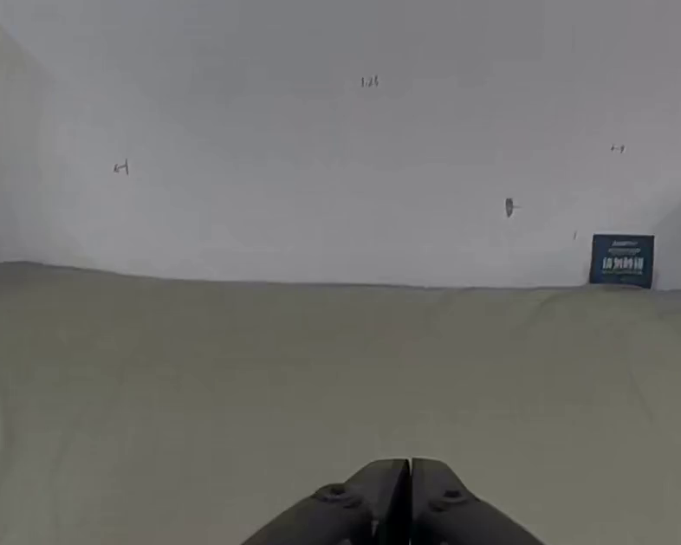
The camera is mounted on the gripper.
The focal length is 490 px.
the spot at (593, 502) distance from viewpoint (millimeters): 379
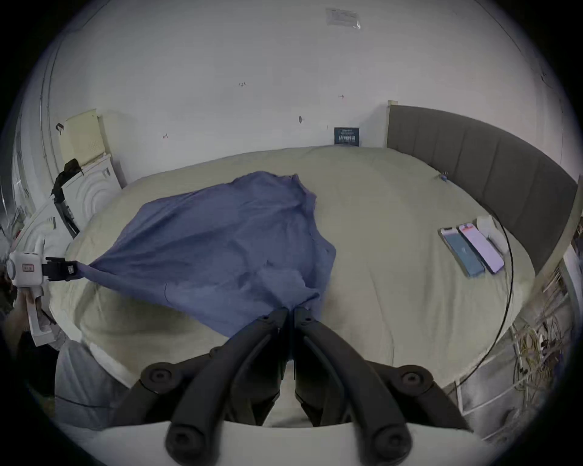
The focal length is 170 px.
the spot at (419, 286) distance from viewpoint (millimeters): 223
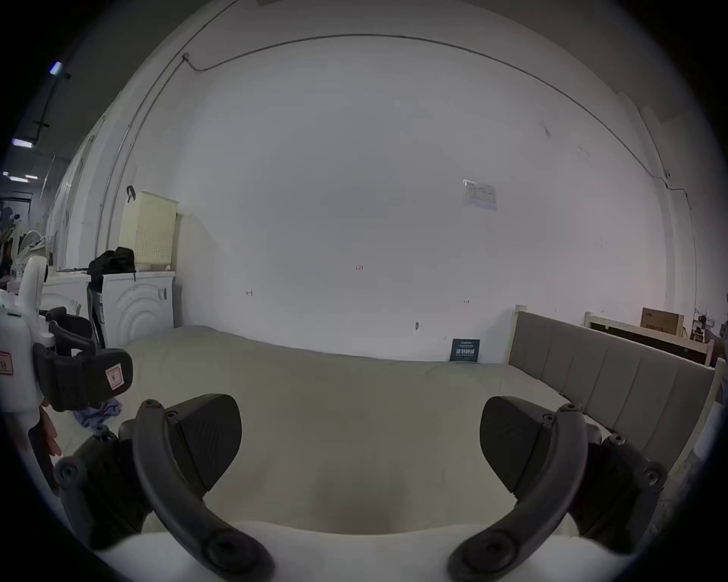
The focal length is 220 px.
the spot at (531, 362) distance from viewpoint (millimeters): 820
